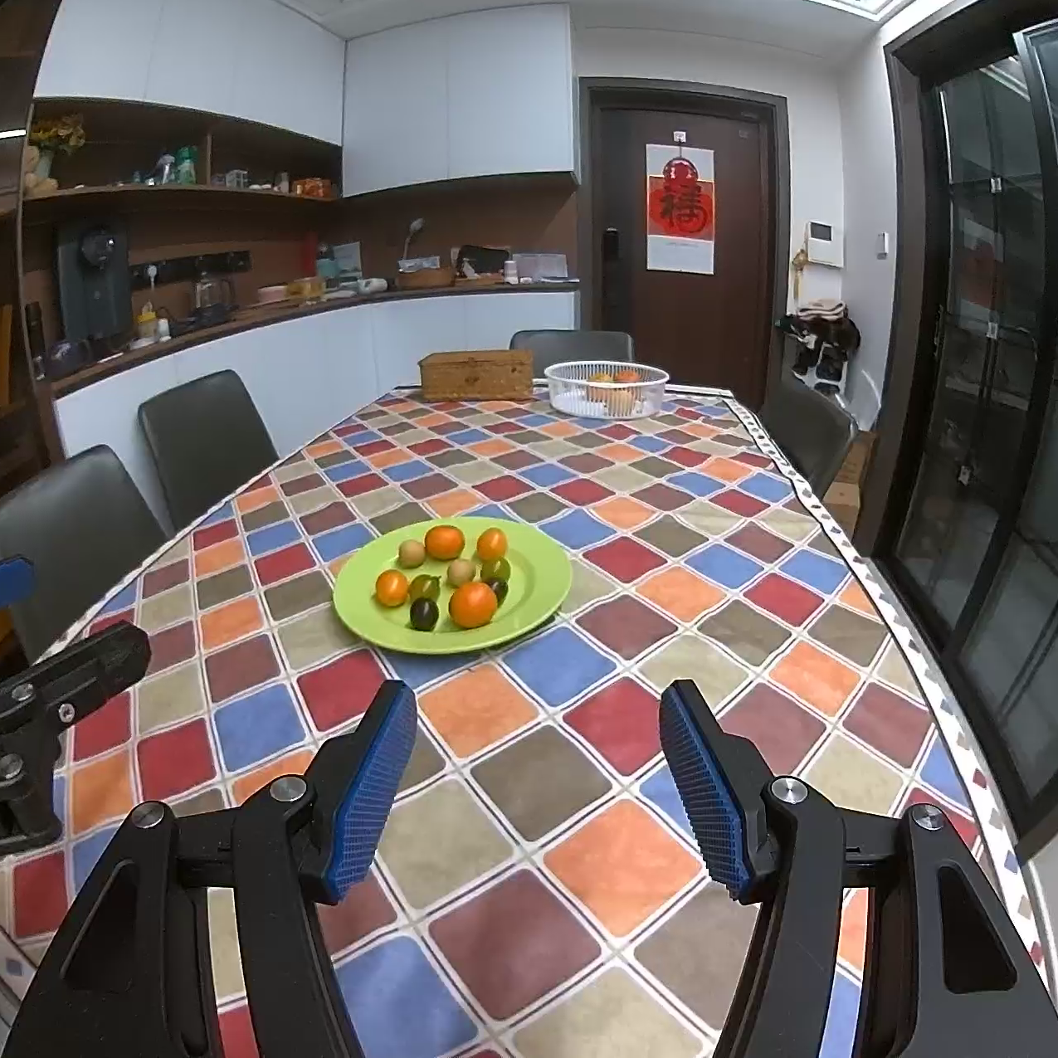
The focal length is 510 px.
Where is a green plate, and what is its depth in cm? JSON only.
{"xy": [539, 573], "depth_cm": 48.1}
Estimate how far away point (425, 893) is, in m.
0.230
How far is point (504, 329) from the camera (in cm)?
202.7
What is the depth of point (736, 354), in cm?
234.4
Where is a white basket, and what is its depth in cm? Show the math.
Position in the image: (607, 388)
Opposite edges: (546, 384), (664, 395)
Size in the image = √((664 - 546)² + (395 - 384)²) = 119 px
True size ≈ 23.9 cm
Depth = focal length × true size / size in the image = 510 × 23.9 / 119 = 102.4 cm
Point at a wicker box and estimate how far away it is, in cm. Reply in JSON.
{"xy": [477, 376], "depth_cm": 110.2}
